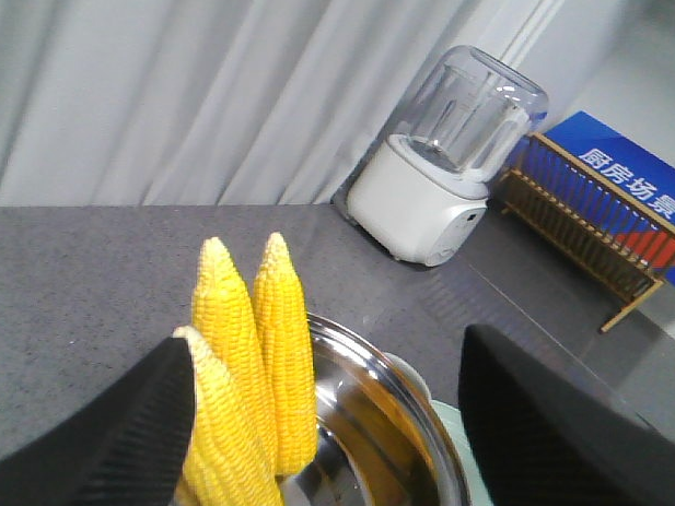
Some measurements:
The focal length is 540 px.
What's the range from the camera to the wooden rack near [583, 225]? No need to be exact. ~132 centimeters
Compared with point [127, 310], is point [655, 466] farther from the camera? no
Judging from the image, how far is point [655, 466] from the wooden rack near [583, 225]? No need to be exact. ~137 centimeters
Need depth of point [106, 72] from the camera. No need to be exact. ~55 centimeters
